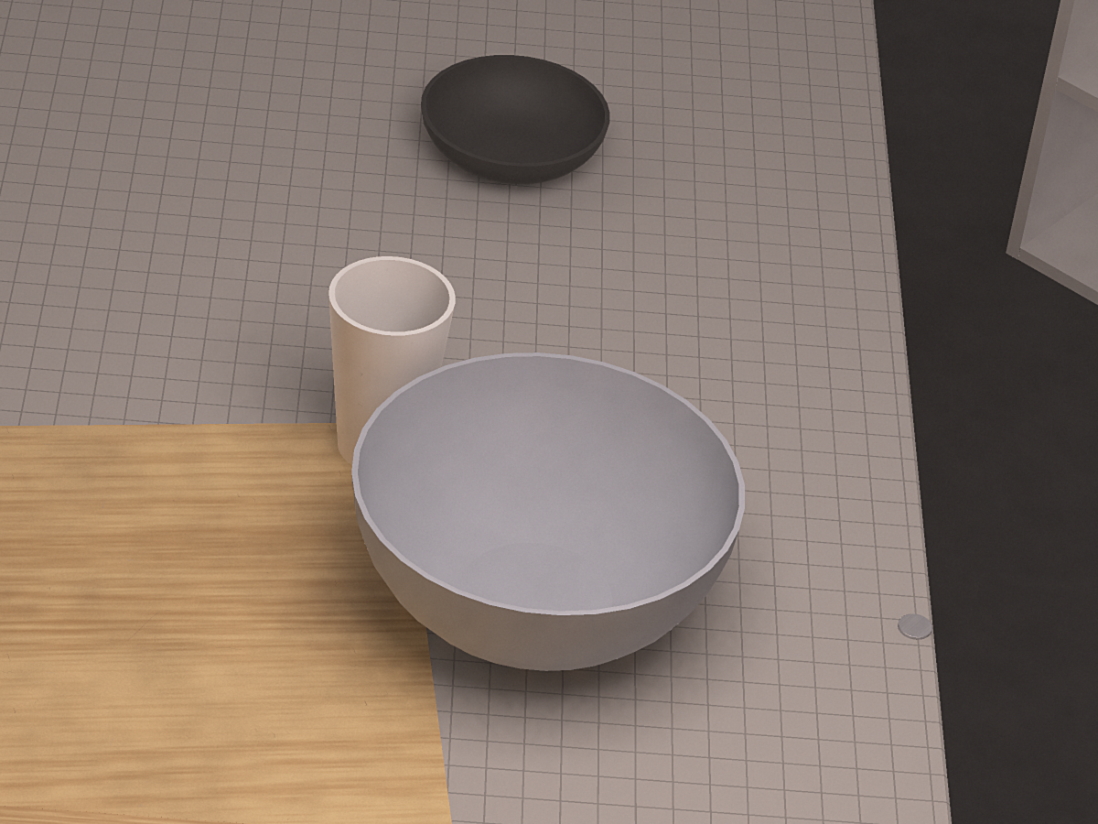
Input: What's nearer the camera in this picture, the coin seen at (915, 626) or the bowl seen at (514, 118)? Answer in a sentence.
Output: The coin is closer.
Input: The cup seen at (383, 335) — depth? Tell me briefly.
Output: Depth: 6.1 feet.
Input: The surface at (481, 519): more than 11 feet from the lens or not? (yes/no)
Output: no
